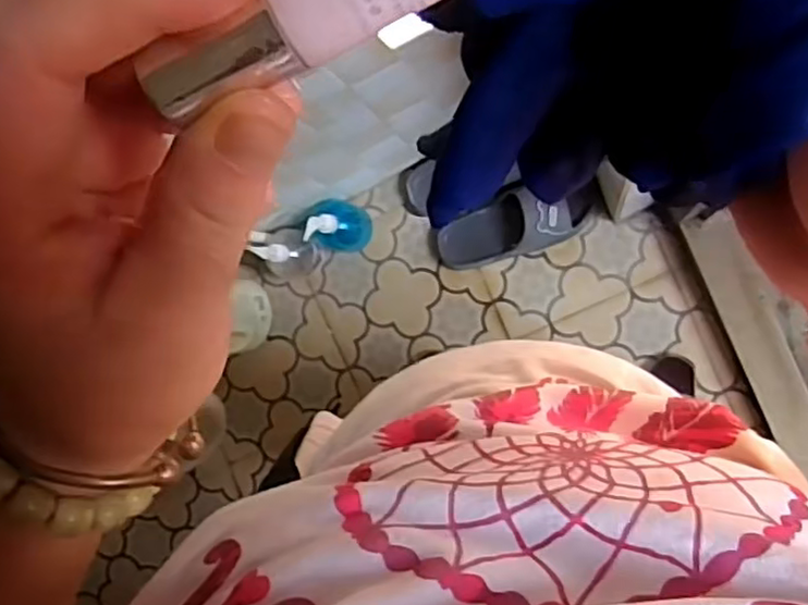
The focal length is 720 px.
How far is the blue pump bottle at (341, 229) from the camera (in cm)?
120.3
